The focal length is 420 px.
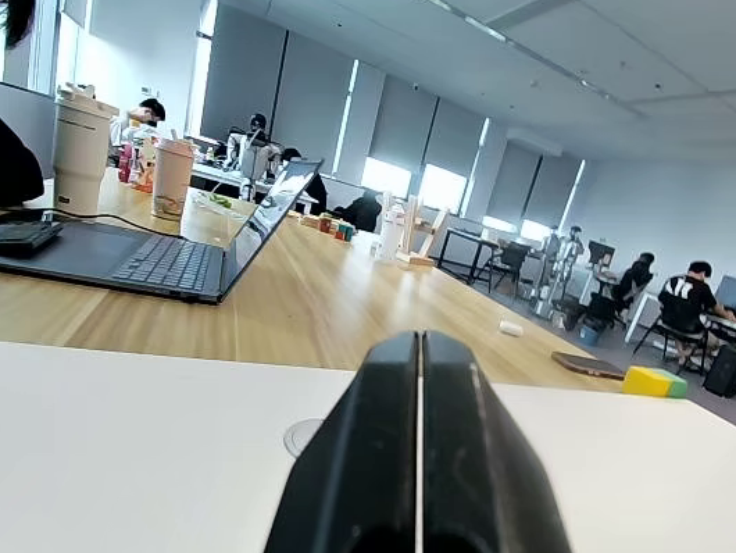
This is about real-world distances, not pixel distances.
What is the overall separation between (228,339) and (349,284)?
35.8cm

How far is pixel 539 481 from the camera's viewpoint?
57 millimetres

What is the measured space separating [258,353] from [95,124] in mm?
570

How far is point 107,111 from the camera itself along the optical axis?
77.0 cm

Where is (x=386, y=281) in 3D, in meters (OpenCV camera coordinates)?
(0.041, 0.011, 0.889)

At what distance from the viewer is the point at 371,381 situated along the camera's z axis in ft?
0.242

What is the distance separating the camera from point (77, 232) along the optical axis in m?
0.644

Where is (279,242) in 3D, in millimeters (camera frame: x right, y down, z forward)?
(-198, -76, 984)

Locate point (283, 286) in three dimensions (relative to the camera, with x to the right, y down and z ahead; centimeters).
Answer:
(-13.0, 1.7, 67.1)

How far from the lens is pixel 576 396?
51.4cm

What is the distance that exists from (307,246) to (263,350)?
1.958 feet

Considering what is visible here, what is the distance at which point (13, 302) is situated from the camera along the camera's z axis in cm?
41.2

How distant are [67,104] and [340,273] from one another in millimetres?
512

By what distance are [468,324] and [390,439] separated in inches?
28.12

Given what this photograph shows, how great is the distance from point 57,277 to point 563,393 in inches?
23.74

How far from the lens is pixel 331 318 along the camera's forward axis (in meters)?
0.586

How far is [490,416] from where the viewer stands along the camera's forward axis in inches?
2.59

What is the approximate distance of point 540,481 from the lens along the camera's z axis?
5.8 centimetres
